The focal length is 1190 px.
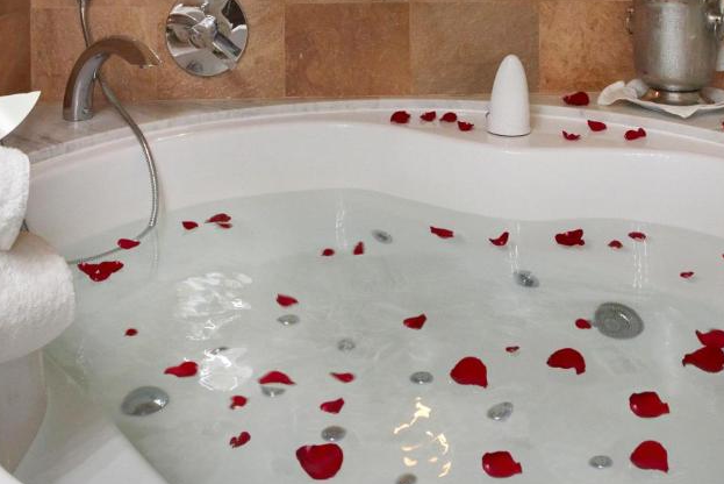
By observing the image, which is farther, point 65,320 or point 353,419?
point 353,419

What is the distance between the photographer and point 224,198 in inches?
102

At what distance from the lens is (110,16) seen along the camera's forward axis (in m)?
2.98

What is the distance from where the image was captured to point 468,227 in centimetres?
238

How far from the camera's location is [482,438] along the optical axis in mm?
1478

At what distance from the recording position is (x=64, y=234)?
230cm

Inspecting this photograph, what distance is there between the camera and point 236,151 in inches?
103

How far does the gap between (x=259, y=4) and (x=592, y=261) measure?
1.26m

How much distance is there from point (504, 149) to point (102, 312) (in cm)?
95

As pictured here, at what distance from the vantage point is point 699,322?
6.01ft

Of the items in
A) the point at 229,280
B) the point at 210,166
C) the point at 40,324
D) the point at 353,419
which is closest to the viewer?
the point at 40,324

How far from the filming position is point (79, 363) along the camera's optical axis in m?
1.72

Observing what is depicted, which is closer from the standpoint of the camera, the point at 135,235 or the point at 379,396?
the point at 379,396

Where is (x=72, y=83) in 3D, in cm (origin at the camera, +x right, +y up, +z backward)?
(-64, 35, -268)

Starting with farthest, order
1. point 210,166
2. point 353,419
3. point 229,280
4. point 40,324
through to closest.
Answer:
point 210,166 > point 229,280 > point 353,419 > point 40,324

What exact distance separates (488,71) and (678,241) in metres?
0.98

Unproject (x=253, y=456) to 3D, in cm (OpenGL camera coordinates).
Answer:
(-13, -26, -146)

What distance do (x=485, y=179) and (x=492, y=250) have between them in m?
0.30

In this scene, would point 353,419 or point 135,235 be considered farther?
point 135,235

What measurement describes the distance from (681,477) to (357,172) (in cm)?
142

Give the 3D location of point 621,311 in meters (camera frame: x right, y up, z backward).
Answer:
(0.42, -0.11, -1.89)

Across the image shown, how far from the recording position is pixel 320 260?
219 cm

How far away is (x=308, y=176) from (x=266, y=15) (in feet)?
1.80
